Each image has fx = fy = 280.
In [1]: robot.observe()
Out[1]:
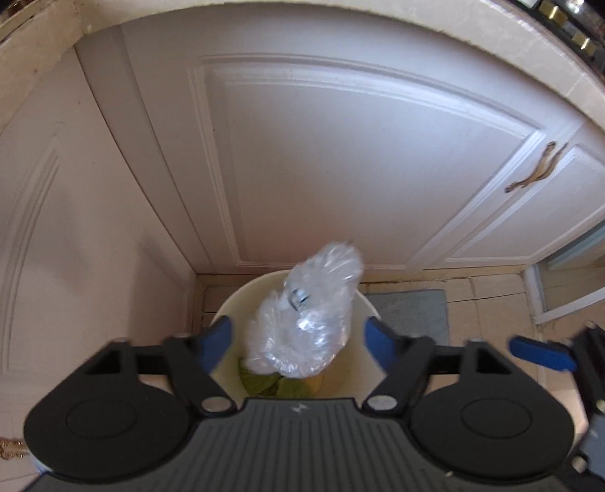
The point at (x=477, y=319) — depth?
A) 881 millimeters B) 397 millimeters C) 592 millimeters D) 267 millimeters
A)
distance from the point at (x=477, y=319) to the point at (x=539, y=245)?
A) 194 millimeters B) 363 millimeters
B)
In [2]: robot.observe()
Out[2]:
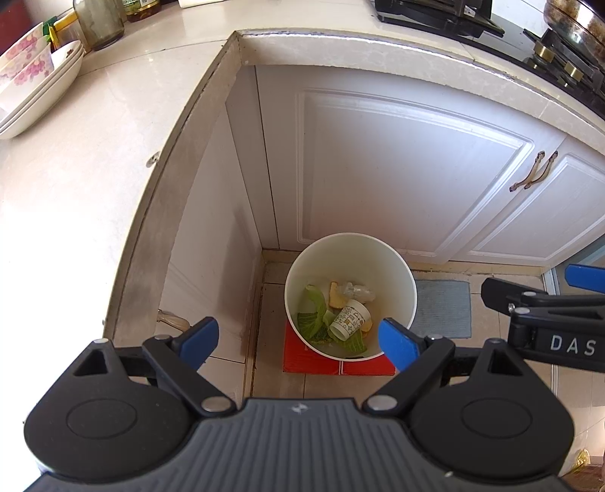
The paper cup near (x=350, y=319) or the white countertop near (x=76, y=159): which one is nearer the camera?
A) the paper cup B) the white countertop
B)
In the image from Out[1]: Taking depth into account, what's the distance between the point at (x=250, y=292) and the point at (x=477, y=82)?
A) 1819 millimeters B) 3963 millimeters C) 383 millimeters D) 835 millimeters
C)
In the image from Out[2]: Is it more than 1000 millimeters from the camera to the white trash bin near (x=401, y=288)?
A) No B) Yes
A)
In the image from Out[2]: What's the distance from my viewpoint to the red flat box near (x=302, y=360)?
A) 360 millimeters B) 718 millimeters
B)
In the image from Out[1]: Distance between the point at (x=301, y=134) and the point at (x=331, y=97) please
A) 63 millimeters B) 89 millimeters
A)
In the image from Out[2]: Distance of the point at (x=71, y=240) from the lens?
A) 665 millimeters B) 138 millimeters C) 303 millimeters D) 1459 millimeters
B)
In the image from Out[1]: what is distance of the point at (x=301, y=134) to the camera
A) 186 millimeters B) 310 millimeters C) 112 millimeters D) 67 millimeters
B)
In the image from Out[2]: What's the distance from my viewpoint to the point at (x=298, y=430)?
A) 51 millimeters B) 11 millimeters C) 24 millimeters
A)
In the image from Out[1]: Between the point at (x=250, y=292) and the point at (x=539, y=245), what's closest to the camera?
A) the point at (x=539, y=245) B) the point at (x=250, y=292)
B)
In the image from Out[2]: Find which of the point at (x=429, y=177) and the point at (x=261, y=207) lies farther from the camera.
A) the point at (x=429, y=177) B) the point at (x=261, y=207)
B)
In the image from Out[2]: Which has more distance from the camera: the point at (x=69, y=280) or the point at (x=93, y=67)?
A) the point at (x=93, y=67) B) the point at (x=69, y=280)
A)
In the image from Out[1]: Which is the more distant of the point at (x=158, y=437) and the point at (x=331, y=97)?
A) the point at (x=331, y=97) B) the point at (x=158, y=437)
A)
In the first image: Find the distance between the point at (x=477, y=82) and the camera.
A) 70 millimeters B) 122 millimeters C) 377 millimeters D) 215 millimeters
D)
